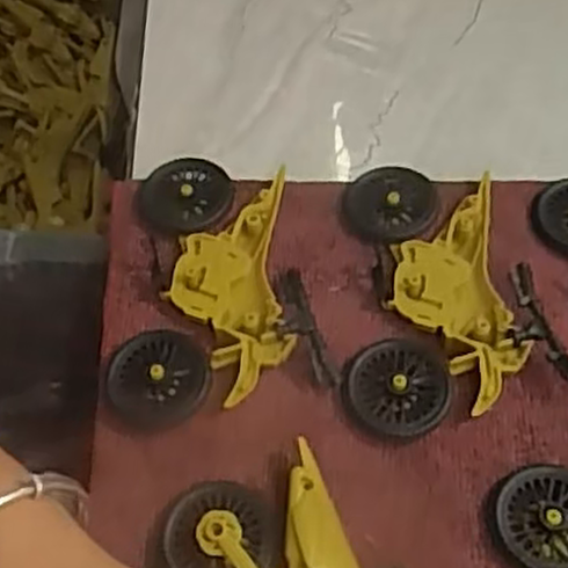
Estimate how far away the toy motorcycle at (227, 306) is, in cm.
34.4
